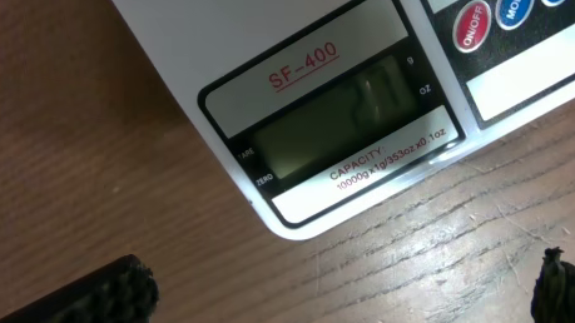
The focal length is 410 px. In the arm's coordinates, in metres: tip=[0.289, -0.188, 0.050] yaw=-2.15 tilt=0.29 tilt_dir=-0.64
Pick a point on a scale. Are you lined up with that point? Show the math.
Scale: pixel (357, 55)
Where the gripper would land: (342, 217)
Gap right in the picture ~ 0.004 m
Gap up in the picture ~ 0.054 m
Picture right, in the arm's axes = (cos(yaw), sin(yaw)) = (cos(-2.15), sin(-2.15)) = (-0.547, -0.837)
Picture up, in the arm's axes = (-sin(yaw), cos(yaw)) = (0.837, -0.547)
Move = gap right * picture right + gap up * picture up = 0.004 * (-0.547, -0.837) + 0.054 * (0.837, -0.547) = (0.043, -0.033) m
New position = tip + move = (0.289, -0.188) + (0.043, -0.033) = (0.332, -0.221) m
Distance to move = sqrt(0.043**2 + (-0.033)**2) = 0.054 m
Lined up (within 0.02 m)? 0.054 >= 0.02, so no
